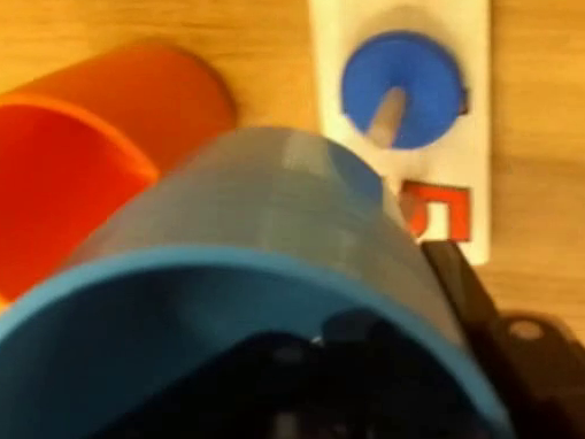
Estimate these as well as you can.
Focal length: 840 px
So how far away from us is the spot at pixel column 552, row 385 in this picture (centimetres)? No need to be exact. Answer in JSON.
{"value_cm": 12}
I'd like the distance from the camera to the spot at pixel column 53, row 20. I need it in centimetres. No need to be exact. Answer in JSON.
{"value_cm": 30}
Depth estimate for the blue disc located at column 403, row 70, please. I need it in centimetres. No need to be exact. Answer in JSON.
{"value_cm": 25}
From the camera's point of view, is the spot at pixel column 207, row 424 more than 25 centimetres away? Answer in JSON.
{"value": false}
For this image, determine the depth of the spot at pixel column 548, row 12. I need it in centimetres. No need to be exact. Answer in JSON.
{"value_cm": 25}
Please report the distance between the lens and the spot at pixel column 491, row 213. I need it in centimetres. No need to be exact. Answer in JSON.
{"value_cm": 29}
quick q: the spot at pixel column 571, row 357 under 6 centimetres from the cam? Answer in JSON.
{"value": false}
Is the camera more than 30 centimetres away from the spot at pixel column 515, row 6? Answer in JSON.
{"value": false}
